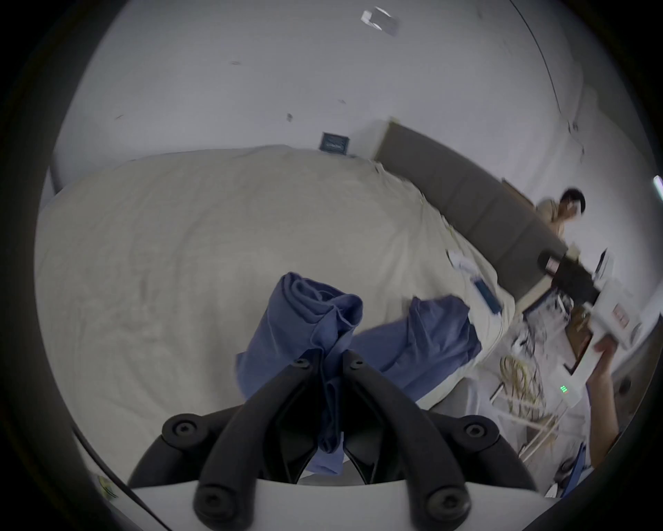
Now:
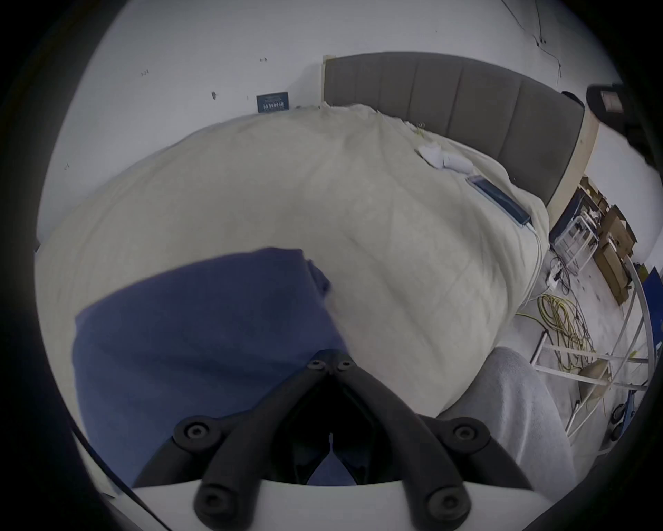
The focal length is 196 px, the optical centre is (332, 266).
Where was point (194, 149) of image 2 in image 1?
[285, 183]
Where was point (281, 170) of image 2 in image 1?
[377, 255]
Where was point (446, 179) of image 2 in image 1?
[459, 279]
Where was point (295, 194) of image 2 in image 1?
[390, 280]
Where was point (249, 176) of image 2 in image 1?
[359, 253]
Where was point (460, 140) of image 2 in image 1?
[475, 243]
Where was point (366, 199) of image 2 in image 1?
[422, 292]
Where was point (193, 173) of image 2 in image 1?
[307, 224]
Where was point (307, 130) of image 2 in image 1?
[380, 209]
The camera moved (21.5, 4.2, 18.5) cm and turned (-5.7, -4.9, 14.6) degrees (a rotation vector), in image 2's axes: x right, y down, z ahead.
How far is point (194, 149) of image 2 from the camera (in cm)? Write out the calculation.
In image 1: (285, 183)
Lens distortion: too large to triangulate
Depth ≈ 40.3 cm
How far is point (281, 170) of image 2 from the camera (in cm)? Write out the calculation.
In image 1: (377, 255)
Lens distortion: too large to triangulate
Depth ≈ 27.4 cm
